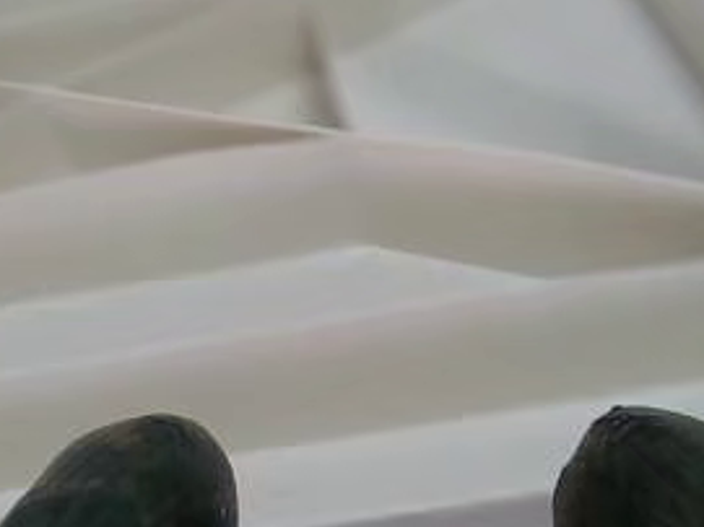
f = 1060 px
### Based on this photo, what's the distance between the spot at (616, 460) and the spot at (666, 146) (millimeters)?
145 mm

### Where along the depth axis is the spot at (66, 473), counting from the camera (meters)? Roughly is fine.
0.08 m

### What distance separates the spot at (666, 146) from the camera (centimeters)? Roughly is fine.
22 cm

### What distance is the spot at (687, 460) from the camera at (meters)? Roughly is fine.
0.08 m

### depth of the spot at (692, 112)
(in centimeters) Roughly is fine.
23 cm

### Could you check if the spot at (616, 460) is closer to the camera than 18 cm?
yep

